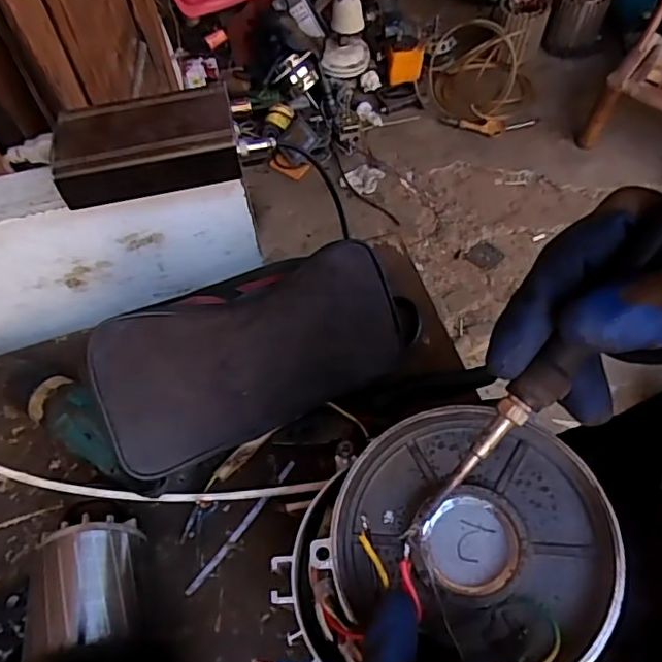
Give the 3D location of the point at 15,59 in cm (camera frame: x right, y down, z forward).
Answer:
(-39.3, -33.9, 71.7)

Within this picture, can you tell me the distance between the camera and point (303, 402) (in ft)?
1.435

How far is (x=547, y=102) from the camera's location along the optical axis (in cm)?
174.9

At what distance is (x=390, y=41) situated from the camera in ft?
5.861

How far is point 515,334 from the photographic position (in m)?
0.229

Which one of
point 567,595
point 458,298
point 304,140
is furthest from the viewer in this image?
point 304,140

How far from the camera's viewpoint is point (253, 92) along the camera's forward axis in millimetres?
1731

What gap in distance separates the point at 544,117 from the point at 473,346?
0.798 meters

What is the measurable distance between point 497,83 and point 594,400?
1.818 meters

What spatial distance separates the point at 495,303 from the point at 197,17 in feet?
4.266

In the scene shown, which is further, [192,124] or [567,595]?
[192,124]

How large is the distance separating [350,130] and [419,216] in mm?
349

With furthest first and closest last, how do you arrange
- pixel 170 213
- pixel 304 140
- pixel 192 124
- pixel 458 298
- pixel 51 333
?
pixel 304 140 > pixel 458 298 > pixel 51 333 > pixel 170 213 > pixel 192 124

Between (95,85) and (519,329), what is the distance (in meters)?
0.882

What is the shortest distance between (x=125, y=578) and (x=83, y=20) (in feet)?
2.766

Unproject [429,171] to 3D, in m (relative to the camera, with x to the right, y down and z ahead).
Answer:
(0.282, -0.456, 1.663)

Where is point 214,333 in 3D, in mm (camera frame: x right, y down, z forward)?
(-82, 2, 404)

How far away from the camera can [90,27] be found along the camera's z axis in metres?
0.900

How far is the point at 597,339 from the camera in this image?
8.42 inches

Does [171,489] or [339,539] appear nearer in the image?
[339,539]

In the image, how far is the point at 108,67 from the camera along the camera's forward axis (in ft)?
3.138

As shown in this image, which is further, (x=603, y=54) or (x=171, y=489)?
(x=603, y=54)

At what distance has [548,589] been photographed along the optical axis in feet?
0.899
